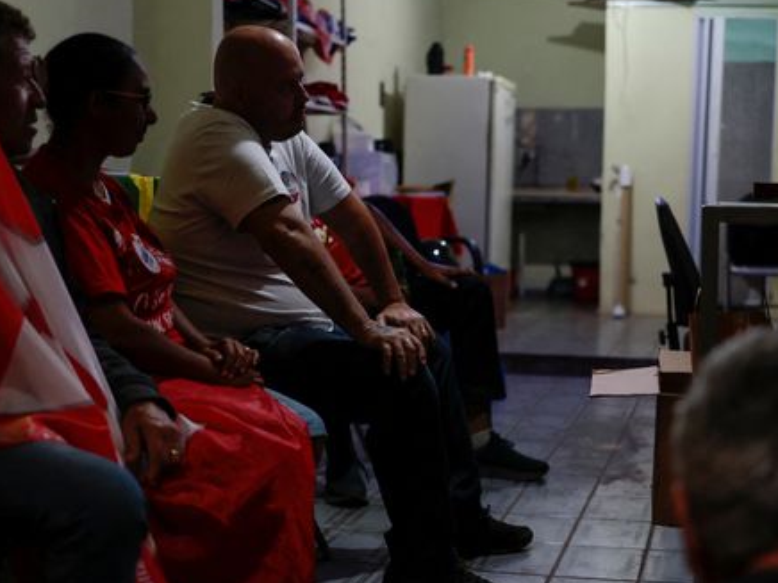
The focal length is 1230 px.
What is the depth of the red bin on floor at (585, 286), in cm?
884.4
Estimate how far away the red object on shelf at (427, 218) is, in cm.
619.5
